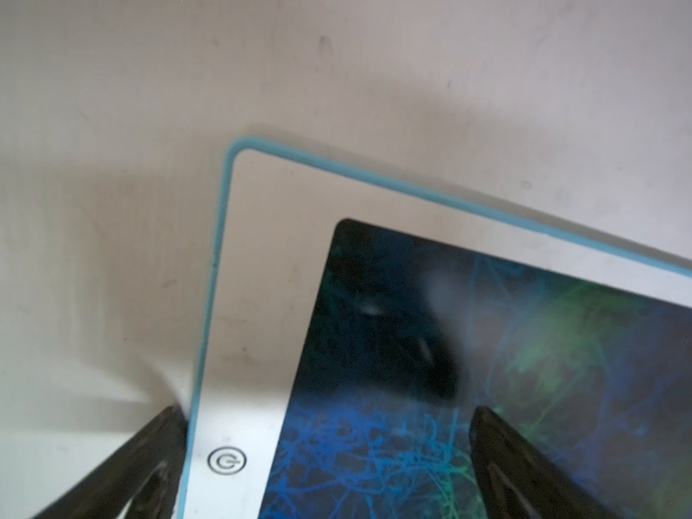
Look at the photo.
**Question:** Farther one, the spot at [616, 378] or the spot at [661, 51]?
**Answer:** The spot at [616, 378].

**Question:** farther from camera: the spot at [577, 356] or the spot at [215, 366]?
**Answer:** The spot at [577, 356].

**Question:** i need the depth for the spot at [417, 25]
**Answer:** About 65 mm.

